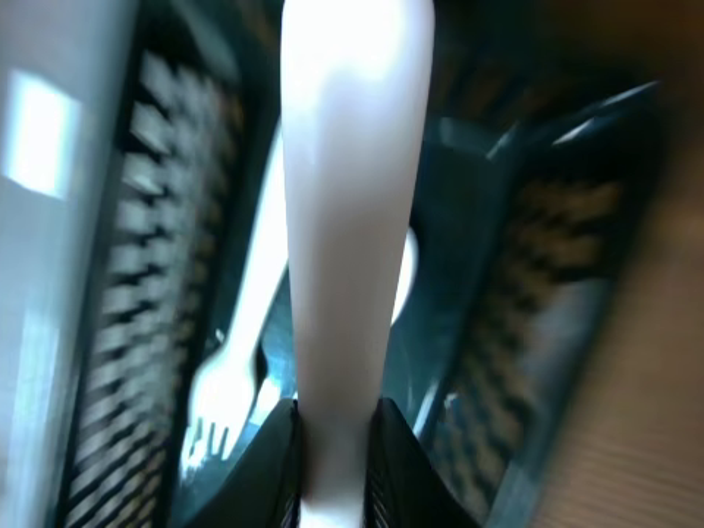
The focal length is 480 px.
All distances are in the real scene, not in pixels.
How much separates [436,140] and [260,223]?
0.078 m

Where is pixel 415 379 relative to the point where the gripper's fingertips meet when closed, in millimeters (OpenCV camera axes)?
(31, 14, 107)

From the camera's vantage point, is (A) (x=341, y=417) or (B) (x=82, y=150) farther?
(B) (x=82, y=150)

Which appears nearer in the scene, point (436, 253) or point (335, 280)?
point (335, 280)

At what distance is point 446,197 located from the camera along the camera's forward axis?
0.619 ft

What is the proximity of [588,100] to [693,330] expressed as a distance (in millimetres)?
98

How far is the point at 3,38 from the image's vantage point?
20.2cm

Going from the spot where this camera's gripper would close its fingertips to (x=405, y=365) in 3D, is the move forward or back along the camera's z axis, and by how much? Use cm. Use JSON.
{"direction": "forward", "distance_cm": 10.6}

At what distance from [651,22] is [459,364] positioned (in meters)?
0.145

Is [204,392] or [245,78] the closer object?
[245,78]

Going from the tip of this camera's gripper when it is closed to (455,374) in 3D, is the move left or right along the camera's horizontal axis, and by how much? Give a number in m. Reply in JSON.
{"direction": "right", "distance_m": 0.047}

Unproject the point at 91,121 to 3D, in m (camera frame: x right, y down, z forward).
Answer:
(-0.114, -0.063, 0.202)

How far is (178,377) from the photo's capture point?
0.222 metres

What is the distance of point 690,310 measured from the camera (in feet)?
0.619

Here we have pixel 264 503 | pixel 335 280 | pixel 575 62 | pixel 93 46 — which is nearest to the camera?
pixel 264 503

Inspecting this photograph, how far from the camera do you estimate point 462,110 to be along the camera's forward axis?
0.183 metres

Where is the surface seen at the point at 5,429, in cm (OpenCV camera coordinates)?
(-17.9, 8.5, 23.6)

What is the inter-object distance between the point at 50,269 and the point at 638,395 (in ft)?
0.865

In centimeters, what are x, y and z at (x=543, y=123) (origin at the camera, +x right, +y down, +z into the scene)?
(7.2, -5.3, 18.2)

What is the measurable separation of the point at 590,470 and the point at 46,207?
26.7 cm

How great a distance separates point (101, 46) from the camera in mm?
197

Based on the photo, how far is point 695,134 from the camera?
17.8cm

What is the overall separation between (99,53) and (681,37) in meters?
0.227

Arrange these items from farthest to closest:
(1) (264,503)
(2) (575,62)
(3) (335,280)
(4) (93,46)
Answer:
(4) (93,46) → (2) (575,62) → (3) (335,280) → (1) (264,503)

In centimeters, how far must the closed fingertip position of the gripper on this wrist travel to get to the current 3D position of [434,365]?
11.3

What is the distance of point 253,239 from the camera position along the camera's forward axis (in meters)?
0.199

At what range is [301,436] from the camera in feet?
0.305
